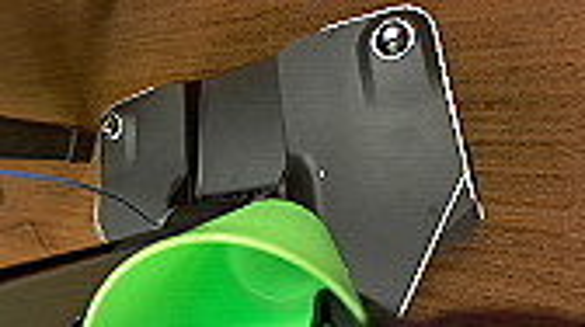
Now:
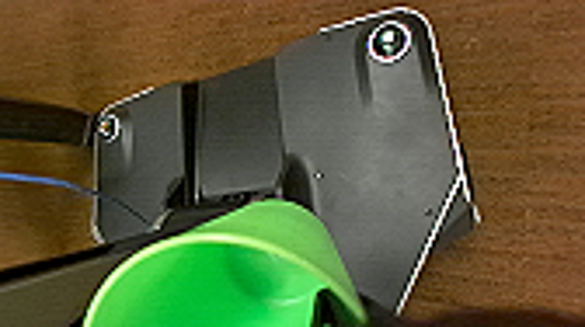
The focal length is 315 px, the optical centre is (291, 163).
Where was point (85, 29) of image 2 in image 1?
out of view
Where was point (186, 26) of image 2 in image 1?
out of view
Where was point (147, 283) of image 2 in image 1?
on the gripper
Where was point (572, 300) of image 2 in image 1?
out of view
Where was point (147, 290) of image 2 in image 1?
on the gripper
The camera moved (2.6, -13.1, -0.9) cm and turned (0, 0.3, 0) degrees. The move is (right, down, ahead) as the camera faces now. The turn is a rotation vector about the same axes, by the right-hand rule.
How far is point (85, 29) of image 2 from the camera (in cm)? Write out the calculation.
Match in image 1: out of view, so can't triangulate
Estimated depth ~ 89.6 cm
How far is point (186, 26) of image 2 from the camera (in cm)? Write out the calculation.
Match in image 1: out of view, so can't triangulate
Estimated depth ~ 70.3 cm
